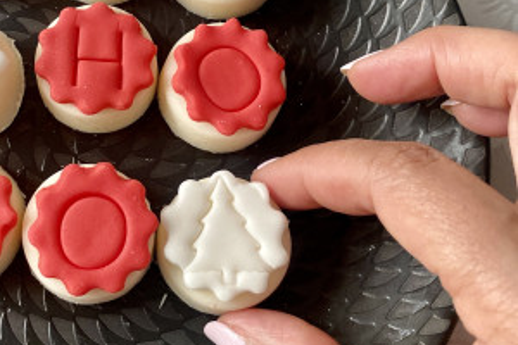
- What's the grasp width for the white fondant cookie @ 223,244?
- 3.6 cm
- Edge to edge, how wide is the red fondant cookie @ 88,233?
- About 3.8 cm, judging by the image.
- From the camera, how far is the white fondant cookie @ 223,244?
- The white fondant cookie @ 223,244 sits about 37.2 cm away.
